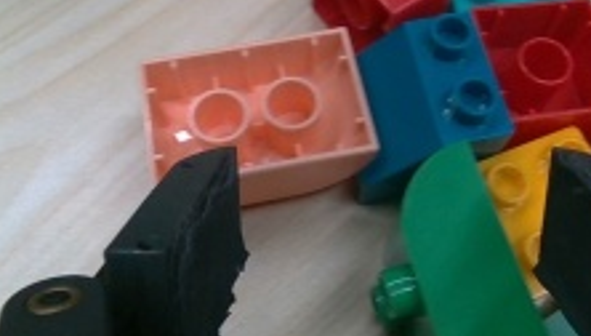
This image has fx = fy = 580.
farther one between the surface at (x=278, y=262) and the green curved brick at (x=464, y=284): the surface at (x=278, y=262)
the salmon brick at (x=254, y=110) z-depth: 133 millimetres
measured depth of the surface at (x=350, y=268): 138 millimetres
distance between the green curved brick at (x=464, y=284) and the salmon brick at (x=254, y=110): 60 millimetres
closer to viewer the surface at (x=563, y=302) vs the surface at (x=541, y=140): the surface at (x=563, y=302)
